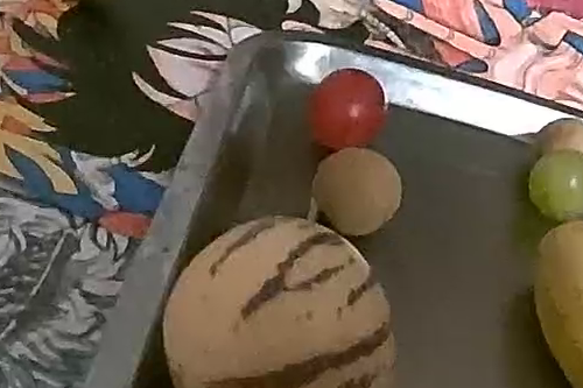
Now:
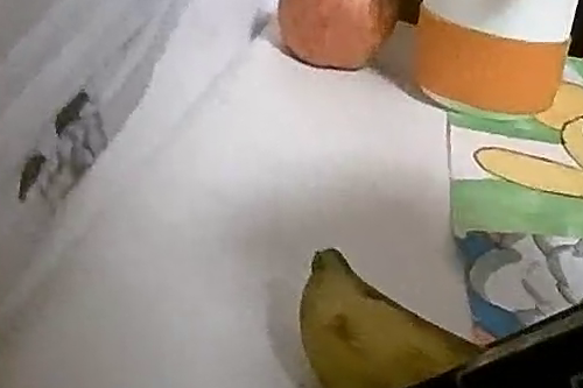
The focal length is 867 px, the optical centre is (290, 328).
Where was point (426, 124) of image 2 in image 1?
out of view
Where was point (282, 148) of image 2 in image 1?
out of view
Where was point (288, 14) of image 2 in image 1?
out of view
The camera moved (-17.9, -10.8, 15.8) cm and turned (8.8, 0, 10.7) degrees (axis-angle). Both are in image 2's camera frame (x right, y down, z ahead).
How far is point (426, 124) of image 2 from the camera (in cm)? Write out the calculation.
Match in image 1: out of view, so can't triangulate
Depth ≈ 40.1 cm
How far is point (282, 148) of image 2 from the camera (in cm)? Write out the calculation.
Match in image 1: out of view, so can't triangulate
Depth ≈ 35.2 cm
